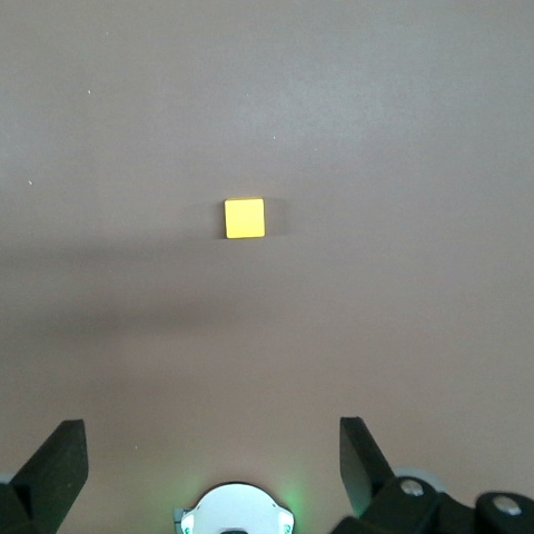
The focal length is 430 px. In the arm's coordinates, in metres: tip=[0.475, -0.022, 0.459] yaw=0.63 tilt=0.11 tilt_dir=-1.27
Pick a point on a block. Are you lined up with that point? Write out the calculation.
Block: pixel (243, 214)
Spot straight below the gripper: (242, 238)
Gap right in the image ≈ 0.002 m
Gap up in the image ≈ 0.038 m
Image right, in the arm's axes = (cos(yaw), sin(yaw)) = (cos(0.63), sin(0.63)) = (0.808, 0.589)
Image up, in the arm's axes = (-sin(yaw), cos(yaw)) = (-0.589, 0.808)
Move = gap right × image right + gap up × image up = 0.002 × (0.808, 0.589) + 0.038 × (-0.589, 0.808) = (-0.021, 0.032) m
Target = tip + move = (0.475, -0.022) + (-0.021, 0.032) = (0.454, 0.010) m
Distance to move = √((-0.021)² + 0.032²) = 0.038 m
Lined up (within 0.02 m)? 0.038 ≥ 0.02, so no
